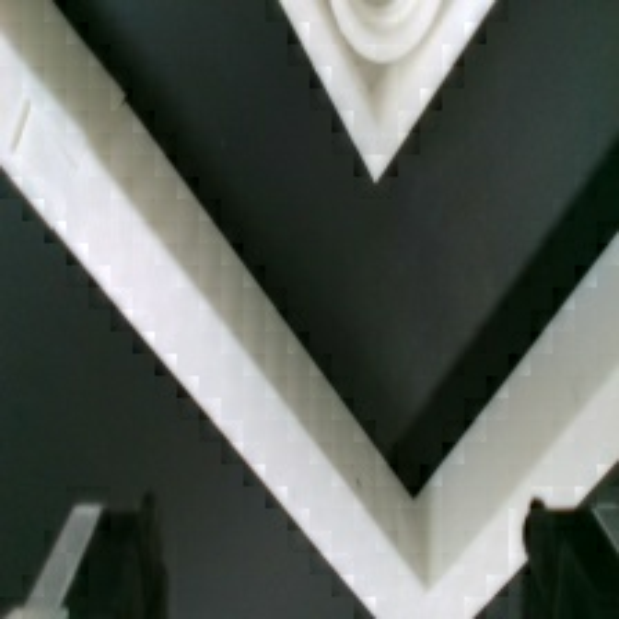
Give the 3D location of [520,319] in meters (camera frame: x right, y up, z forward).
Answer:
(0.080, -0.003, 0.170)

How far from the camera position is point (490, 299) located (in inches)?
6.61

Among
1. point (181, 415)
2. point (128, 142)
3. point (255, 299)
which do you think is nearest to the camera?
point (128, 142)

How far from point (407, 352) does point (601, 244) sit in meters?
0.073

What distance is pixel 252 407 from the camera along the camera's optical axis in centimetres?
15.0

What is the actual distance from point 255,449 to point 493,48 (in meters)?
0.111

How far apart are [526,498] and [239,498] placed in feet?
0.385

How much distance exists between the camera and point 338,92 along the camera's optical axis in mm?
118

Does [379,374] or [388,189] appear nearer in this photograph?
[388,189]

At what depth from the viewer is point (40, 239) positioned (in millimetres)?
163

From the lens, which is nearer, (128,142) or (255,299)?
(128,142)

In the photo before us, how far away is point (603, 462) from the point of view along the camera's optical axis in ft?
0.506

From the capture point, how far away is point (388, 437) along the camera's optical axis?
0.608 ft

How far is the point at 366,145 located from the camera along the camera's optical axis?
120 mm

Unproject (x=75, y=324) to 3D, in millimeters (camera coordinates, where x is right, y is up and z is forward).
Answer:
(-94, -4, 173)

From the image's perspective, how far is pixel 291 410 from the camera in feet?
0.497

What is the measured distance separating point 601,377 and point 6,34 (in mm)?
191

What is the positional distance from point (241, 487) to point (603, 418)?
141 millimetres

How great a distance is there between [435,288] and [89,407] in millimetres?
144

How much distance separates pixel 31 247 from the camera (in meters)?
0.164

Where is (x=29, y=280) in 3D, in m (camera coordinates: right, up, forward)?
(-0.109, 0.005, 0.168)

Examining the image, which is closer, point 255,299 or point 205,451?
point 255,299

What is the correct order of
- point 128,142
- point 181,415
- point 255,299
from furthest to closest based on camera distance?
point 181,415 > point 255,299 > point 128,142
